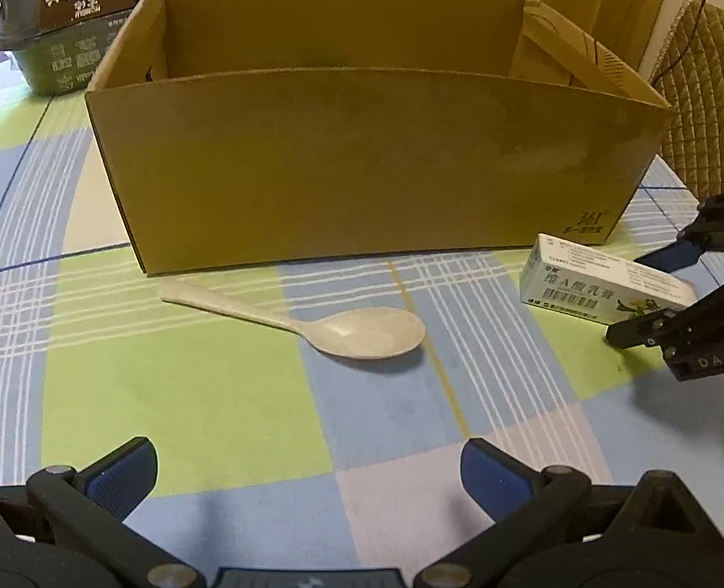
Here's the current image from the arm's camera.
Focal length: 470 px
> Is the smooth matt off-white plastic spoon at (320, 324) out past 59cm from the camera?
no
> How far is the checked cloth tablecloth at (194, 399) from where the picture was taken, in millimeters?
221
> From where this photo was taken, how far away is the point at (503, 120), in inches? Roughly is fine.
9
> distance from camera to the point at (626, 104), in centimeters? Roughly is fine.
23
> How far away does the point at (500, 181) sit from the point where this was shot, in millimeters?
261
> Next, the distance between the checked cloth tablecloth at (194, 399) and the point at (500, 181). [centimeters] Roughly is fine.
21
